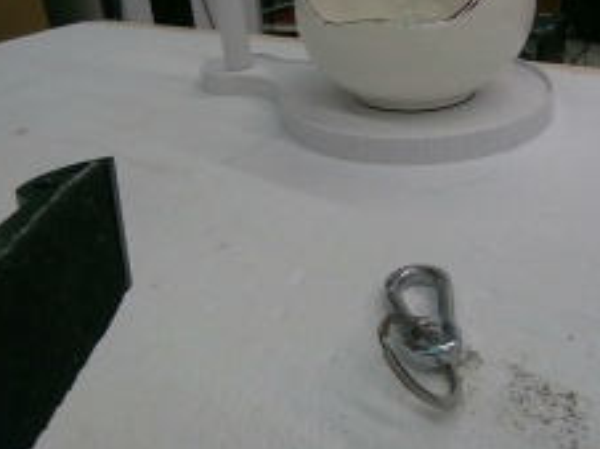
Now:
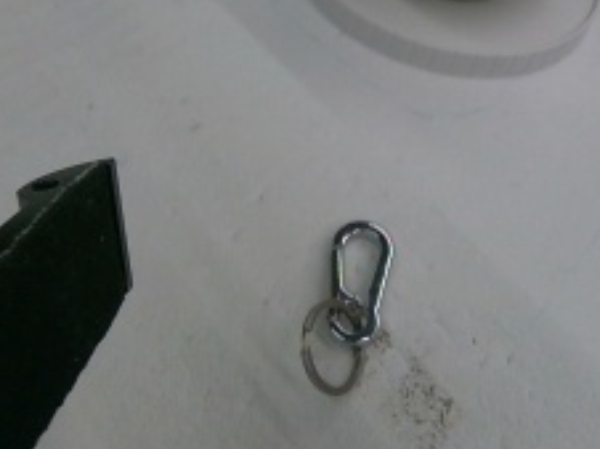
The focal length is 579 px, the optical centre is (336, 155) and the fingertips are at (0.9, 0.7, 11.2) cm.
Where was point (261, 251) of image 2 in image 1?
[315, 316]
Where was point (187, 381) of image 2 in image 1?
[265, 446]
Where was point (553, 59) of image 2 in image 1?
[534, 131]
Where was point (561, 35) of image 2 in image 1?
[533, 106]
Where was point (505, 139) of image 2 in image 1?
[520, 189]
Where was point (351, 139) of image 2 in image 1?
[375, 220]
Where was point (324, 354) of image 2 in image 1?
[417, 376]
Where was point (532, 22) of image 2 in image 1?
[502, 110]
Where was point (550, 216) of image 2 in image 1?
[592, 228]
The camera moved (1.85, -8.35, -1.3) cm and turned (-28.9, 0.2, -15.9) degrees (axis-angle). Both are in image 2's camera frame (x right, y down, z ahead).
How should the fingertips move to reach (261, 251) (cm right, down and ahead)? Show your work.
Match in image 1: (315, 316)
Lens distortion: small
With the camera's turn undone = (315, 316) rotated by (28.9, -0.2, 15.9) degrees = (311, 9)
Parallax in y = 9 − 251 = -242 px
Pixels from centre = 9 − 155 = -146 px
Depth = (focal length × move down − pixels from centre × move ahead) ÷ parallax = (579 × (-8.35) − (-146) × (-1.3)) ÷ (-242) = (-4834.65 − 189.8) ÷ (-242) = -5024.45 ÷ (-242) = 20.8 cm
Right of the camera = (x − centre x) × depth ÷ focal length = (261 − 336) × 20.8 ÷ 579 = -2.7 cm
Down from the camera = (y − centre y) × depth ÷ focal length = (251 − 155) × 20.8 ÷ 579 = 3.4 cm
Offset = (right, down, depth) − fingertips = (-2.7, 3.4, 20.8) − (0.9, 0.7, 11.2) = (-3.6, 2.7, 9.6) cm
Between the fingers? no
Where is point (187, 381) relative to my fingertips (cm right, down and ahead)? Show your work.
Match in image 1: (265, 446)
Lens distortion: small
With the camera's turn undone = (265, 446) rotated by (28.9, -0.2, 15.9) degrees = (239, 109)
Parallax in y = 109 − 381 = -272 px
Pixels from centre = 109 − 155 = -46 px
Depth = (focal length × move down − pixels from centre × move ahead) ÷ parallax = (579 × (-8.35) − (-46) × (-1.3)) ÷ (-272) = (-4834.65 − 59.8) ÷ (-272) = -4894.45 ÷ (-272) = 18.0 cm
Right of the camera = (x − centre x) × depth ÷ focal length = (187 − 336) × 18.0 ÷ 579 = -4.6 cm
Down from the camera = (y − centre y) × depth ÷ focal length = (381 − 155) × 18.0 ÷ 579 = 7.0 cm
Offset = (right, down, depth) − fingertips = (-4.6, 7.0, 18.0) − (0.9, 0.7, 11.2) = (-5.5, 6.3, 6.8) cm
Between the fingers? no
